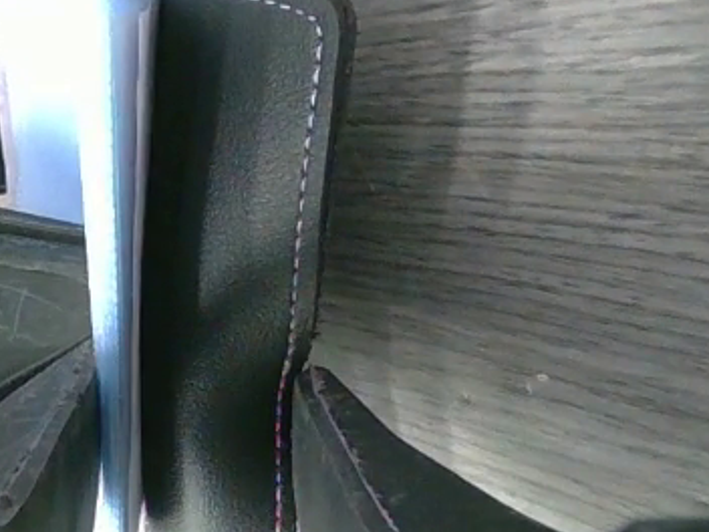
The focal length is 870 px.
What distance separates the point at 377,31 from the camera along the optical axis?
0.456ft

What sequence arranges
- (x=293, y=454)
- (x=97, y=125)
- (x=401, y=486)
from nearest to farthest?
(x=401, y=486), (x=97, y=125), (x=293, y=454)

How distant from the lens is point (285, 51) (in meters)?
0.119

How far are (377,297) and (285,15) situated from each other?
0.183 feet

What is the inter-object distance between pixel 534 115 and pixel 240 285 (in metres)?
0.048

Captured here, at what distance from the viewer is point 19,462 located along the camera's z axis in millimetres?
90

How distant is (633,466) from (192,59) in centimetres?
8.4

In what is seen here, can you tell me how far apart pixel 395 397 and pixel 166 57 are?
73mm

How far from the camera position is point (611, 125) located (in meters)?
0.116

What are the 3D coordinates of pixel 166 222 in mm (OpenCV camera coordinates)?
(-29, -7, 131)

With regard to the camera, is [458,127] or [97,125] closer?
[97,125]

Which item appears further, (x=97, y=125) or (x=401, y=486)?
(x=97, y=125)

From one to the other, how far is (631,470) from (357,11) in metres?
0.080

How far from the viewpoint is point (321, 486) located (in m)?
0.103

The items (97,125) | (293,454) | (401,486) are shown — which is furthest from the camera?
(293,454)

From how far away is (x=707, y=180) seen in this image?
0.110 meters

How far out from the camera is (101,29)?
10.6 cm

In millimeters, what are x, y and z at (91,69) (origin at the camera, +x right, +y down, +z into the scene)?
(-34, -25, 108)

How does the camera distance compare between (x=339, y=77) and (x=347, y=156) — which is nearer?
(x=339, y=77)

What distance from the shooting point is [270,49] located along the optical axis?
0.119 meters

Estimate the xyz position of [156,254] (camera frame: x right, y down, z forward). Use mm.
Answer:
(-31, -2, 133)

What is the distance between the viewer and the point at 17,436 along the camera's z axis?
9.7 centimetres

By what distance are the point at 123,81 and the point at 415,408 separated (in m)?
0.077
